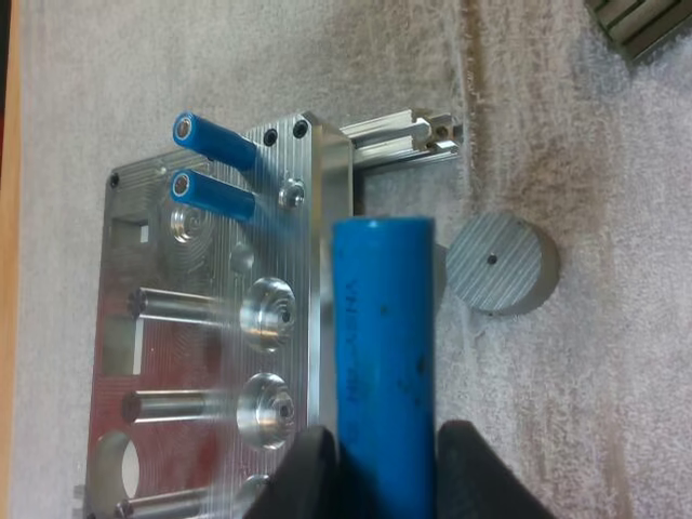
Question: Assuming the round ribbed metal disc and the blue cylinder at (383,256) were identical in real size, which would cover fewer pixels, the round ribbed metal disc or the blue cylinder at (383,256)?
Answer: The round ribbed metal disc.

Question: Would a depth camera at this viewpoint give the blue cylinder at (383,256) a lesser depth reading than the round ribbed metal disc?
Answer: Yes.

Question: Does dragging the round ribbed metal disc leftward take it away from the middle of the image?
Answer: No.

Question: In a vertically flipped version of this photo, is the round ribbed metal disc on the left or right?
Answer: Right.

